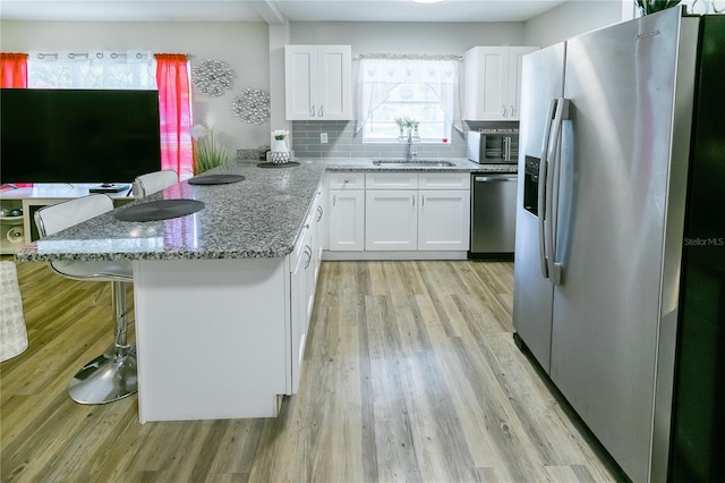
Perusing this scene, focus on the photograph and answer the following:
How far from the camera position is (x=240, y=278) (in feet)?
7.74

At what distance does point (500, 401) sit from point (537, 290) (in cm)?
59

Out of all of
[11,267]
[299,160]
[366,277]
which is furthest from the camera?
[299,160]

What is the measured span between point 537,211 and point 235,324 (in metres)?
1.47

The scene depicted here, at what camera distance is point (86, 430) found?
8.04ft

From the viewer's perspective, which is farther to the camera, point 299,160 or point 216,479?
point 299,160

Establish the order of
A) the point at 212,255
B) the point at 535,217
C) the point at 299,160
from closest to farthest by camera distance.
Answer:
the point at 212,255 → the point at 535,217 → the point at 299,160

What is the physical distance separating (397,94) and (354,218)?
56.9 inches

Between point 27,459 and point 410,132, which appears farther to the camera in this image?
point 410,132

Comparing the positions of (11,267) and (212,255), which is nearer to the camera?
(11,267)

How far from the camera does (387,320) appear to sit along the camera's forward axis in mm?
3865

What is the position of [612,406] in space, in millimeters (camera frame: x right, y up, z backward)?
(906, -598, -2145)

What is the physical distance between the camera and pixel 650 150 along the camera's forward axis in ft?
6.07

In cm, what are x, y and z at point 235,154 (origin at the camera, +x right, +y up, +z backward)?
(-130, 88, -603)

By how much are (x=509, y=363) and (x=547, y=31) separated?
11.2 ft

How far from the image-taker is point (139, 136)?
17.5ft

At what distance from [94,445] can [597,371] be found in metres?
1.98

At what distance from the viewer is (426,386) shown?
114 inches

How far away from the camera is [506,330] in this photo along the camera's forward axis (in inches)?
145

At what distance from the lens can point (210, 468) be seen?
7.18 ft

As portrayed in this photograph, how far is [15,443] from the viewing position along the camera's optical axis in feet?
7.69

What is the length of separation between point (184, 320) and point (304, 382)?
78 centimetres

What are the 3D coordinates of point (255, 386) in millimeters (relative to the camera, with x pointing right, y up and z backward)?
(-449, -606, -2482)
